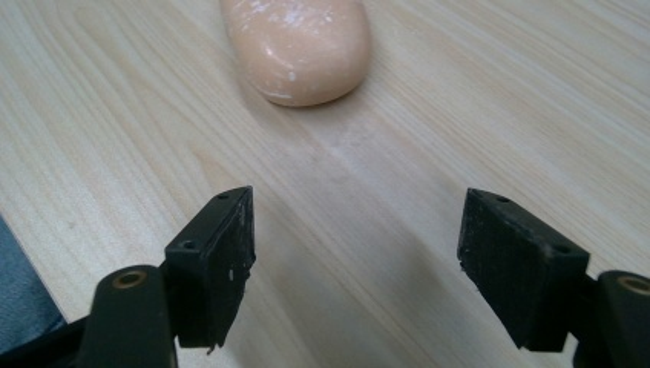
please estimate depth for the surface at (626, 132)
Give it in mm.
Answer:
I'd say 144 mm.
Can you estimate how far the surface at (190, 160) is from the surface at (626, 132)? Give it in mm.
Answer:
~187 mm
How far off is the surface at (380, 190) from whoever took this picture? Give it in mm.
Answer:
Maybe 132 mm.
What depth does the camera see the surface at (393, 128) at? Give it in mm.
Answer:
Somewhere near 142 mm.
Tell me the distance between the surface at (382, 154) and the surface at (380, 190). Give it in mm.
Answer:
I'd say 16 mm.
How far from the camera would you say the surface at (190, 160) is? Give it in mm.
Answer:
It's roughly 135 mm from the lens.
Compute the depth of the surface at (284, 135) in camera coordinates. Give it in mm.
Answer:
The camera is 139 mm from the surface at (284, 135).
